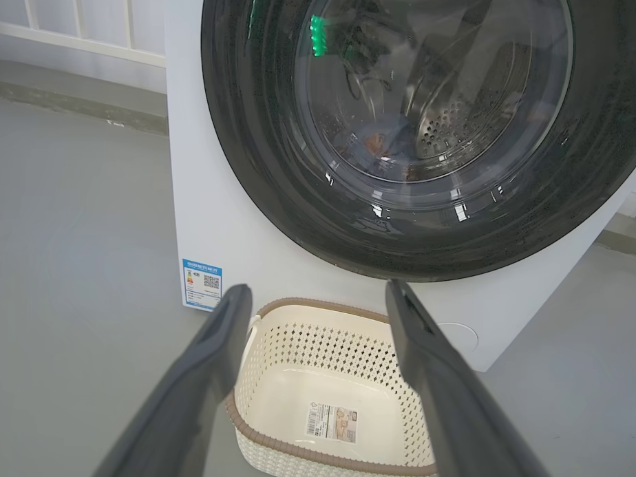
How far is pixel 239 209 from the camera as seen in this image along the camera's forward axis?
1.533 ft

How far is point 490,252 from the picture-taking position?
410mm

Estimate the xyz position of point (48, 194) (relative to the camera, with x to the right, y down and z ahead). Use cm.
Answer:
(-63.0, -10.2, 77.5)

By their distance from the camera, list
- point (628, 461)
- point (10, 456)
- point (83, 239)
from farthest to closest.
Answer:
point (83, 239)
point (628, 461)
point (10, 456)

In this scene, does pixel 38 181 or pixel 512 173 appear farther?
pixel 38 181

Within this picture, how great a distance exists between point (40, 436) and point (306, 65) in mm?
558

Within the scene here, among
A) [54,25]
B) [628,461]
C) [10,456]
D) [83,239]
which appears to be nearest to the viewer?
[10,456]

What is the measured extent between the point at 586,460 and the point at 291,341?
51.7 cm

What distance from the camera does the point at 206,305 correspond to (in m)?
0.595

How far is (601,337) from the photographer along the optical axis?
2.582ft

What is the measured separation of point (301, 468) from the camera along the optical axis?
0.366m

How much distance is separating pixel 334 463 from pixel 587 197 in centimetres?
39.0

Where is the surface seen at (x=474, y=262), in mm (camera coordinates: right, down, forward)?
(198, 31, 422)

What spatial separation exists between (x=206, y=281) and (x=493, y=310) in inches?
18.12

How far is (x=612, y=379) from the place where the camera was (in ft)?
2.229

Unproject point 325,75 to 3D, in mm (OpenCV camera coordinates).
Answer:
(8, -186, 376)

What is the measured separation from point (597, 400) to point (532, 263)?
0.407 metres

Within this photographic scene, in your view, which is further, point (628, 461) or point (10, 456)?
point (628, 461)

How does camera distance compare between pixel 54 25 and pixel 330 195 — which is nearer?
pixel 330 195

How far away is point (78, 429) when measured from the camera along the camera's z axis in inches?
17.00

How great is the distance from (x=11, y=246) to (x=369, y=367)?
2.350 ft

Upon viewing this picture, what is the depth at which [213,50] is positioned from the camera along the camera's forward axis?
13.13 inches

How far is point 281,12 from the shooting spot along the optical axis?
32.6 cm
